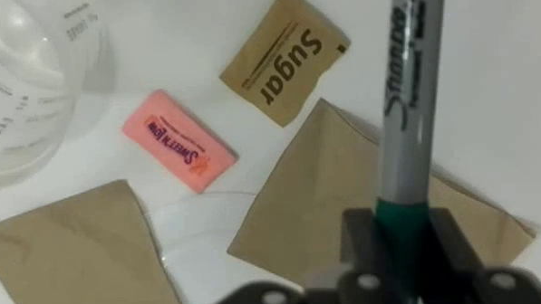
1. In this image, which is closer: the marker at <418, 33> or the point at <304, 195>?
the marker at <418, 33>
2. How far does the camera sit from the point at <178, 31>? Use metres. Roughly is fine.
roughly 0.37 m
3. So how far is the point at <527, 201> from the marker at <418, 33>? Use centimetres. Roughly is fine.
roughly 29 cm
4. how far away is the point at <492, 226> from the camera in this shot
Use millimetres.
roughly 410 mm
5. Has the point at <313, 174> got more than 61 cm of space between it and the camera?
no
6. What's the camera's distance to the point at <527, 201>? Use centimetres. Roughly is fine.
roughly 41 cm
